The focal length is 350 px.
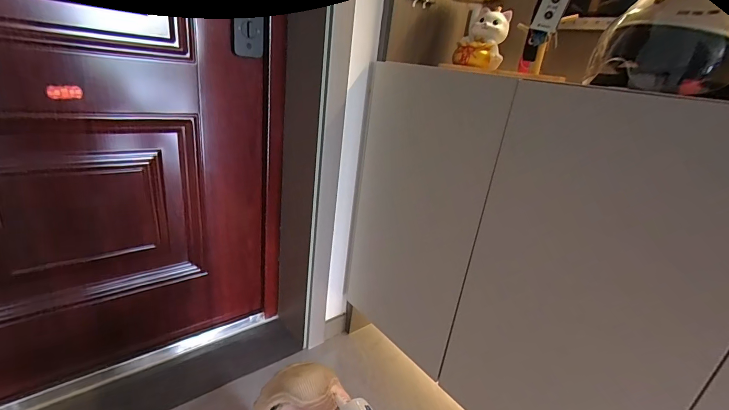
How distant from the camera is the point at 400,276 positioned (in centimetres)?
99.3

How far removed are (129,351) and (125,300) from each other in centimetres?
16.9

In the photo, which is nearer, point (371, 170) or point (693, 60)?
point (693, 60)

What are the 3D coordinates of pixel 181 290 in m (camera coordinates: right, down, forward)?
(-0.550, 0.257, 1.045)

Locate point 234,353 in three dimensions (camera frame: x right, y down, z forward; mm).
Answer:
(-400, 454, 1067)

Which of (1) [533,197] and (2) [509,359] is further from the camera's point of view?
(2) [509,359]

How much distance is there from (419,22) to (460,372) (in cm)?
92.4

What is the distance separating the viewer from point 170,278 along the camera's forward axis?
100.8 centimetres

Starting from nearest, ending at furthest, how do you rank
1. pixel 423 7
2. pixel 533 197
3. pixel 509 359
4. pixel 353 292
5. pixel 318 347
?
pixel 533 197 → pixel 509 359 → pixel 423 7 → pixel 353 292 → pixel 318 347

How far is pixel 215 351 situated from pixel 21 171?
2.175 feet

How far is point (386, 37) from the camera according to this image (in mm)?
906

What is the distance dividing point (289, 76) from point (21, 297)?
839 mm

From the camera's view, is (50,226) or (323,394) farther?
(50,226)

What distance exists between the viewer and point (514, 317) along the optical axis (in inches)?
28.93

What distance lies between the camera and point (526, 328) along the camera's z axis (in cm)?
71.7

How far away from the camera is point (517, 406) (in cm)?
75.2

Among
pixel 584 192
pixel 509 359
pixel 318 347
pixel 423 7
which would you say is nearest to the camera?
pixel 584 192

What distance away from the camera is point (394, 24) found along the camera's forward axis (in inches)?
34.90

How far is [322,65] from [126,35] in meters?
0.432

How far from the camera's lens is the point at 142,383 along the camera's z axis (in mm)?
957

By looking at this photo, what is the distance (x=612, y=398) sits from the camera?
593 mm

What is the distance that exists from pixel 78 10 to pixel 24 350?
803mm

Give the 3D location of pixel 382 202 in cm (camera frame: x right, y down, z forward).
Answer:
(5.4, -0.7, 102.9)
